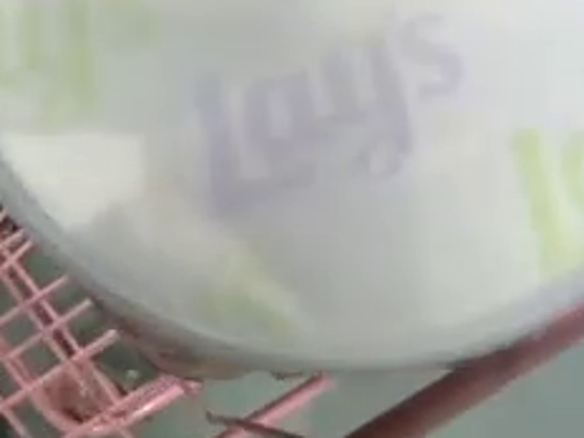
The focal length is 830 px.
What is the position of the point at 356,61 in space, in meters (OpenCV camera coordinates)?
(0.005, -0.013, 0.073)

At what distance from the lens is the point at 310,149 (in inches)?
2.81

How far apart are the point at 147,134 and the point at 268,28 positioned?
0.046 ft

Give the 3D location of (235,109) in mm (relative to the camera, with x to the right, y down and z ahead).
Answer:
(-5, -9, 71)

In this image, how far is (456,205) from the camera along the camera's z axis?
0.072 metres

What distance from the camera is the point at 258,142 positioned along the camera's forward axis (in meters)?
0.071

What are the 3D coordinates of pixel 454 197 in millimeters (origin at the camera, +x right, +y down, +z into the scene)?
(13, -2, 73)

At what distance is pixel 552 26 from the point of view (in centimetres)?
7.6

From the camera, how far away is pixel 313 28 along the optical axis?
7.3 centimetres

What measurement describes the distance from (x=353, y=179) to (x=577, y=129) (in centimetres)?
2.0

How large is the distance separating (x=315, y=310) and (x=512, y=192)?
0.064 feet

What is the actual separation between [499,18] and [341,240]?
24 millimetres

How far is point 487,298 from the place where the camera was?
0.072 m

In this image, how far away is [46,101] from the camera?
0.069 m

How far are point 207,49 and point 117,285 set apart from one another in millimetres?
22

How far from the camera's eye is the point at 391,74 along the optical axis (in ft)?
0.241

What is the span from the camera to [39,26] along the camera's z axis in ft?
0.231
